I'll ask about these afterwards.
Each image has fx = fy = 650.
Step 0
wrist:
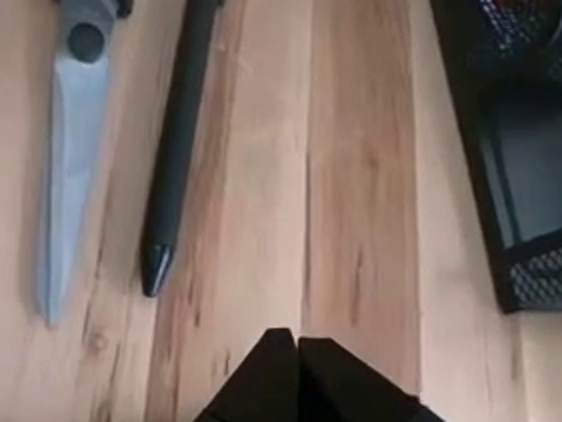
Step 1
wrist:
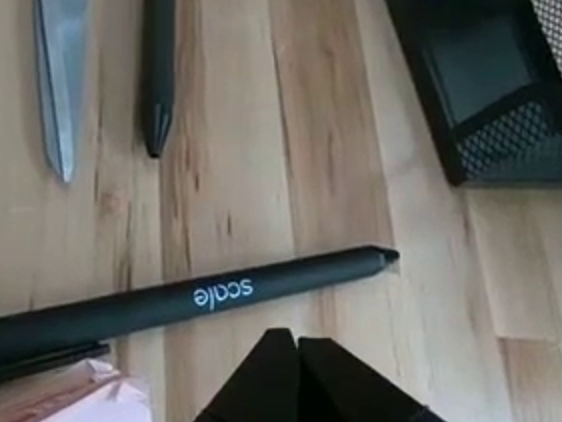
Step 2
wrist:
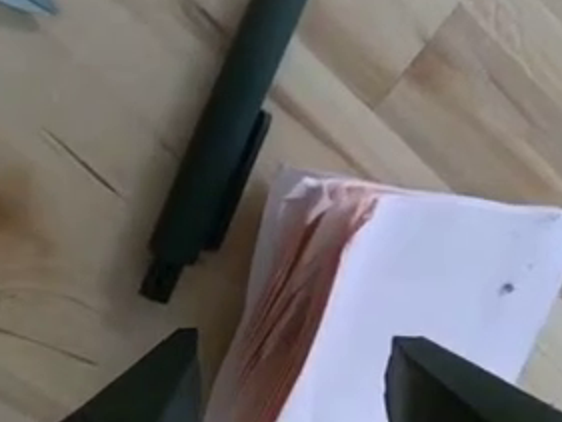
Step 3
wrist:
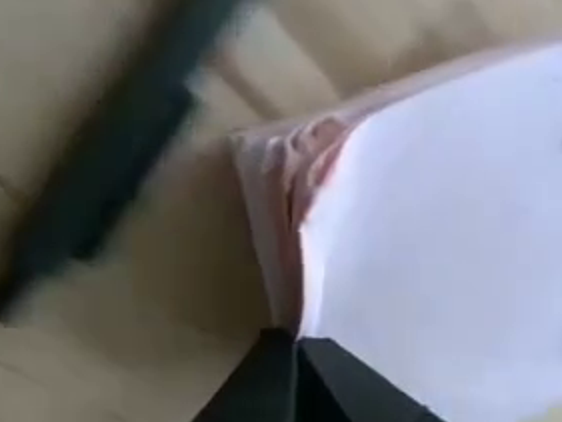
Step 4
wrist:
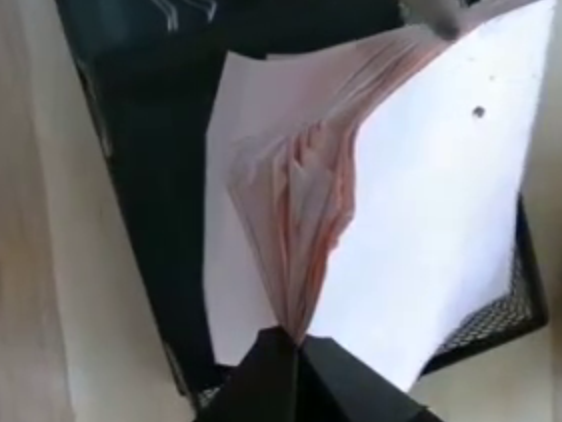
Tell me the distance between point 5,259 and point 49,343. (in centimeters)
2.9
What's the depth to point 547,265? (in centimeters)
24.2
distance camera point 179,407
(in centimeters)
20.7
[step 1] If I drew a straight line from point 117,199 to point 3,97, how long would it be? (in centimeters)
3.8
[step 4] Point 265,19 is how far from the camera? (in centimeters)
18.0
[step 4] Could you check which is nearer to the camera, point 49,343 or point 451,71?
point 451,71
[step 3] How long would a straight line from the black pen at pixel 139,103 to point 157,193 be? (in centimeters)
1.4
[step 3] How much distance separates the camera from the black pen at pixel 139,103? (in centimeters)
9.3
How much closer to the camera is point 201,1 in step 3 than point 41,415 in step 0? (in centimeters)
5.5
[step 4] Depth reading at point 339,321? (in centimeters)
11.2
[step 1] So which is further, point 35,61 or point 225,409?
point 35,61
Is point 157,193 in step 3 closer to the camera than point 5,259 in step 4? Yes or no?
Yes.
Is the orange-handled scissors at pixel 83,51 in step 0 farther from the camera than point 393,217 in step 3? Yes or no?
Yes.
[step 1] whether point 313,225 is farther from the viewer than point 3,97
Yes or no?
Yes.
